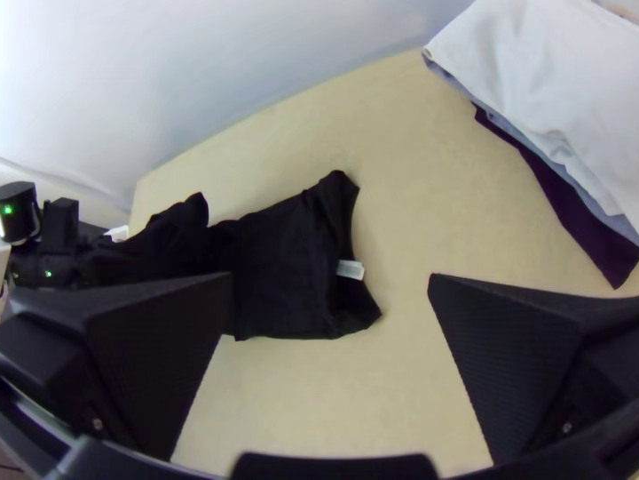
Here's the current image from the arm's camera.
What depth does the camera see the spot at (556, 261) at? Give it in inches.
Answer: 8.7in.
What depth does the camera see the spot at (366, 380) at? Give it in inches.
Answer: 12.4in.
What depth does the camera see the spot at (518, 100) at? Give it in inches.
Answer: 7.5in.
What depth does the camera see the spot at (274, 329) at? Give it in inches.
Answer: 15.1in.
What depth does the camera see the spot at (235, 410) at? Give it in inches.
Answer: 16.6in.
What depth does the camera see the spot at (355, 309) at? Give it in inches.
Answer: 12.9in.
